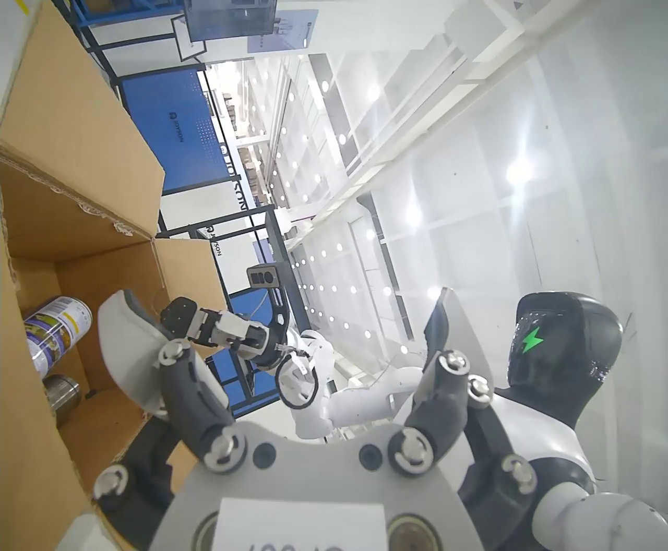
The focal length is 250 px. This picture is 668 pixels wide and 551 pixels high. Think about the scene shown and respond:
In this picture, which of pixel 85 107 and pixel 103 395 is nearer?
pixel 85 107

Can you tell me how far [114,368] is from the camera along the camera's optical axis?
0.08 metres

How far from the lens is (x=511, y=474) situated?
0.208 feet

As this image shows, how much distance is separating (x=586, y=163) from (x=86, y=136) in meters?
3.08

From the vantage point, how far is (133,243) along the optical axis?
409 millimetres

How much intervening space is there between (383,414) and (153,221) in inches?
22.73

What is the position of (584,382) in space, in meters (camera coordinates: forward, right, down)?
(0.339, 0.391, 0.152)

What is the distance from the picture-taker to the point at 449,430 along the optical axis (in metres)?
0.07

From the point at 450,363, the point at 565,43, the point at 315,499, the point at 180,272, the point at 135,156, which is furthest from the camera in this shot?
the point at 565,43

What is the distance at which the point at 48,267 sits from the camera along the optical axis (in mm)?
385

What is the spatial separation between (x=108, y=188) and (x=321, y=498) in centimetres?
36.1

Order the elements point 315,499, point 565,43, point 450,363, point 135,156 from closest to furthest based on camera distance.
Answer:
point 315,499, point 450,363, point 135,156, point 565,43

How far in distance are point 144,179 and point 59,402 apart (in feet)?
1.05

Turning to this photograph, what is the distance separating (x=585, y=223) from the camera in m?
2.03

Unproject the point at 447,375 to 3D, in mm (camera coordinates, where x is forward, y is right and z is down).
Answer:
(78, 40, 30)

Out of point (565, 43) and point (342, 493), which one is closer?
point (342, 493)

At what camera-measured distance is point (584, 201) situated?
198.6 cm

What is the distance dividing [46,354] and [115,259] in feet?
0.70

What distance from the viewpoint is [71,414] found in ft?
1.05

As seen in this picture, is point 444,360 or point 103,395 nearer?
point 444,360

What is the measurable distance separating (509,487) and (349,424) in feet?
1.73

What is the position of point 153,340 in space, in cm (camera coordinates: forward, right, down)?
(8.9, -6.1, 2.2)

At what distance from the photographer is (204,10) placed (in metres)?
1.48
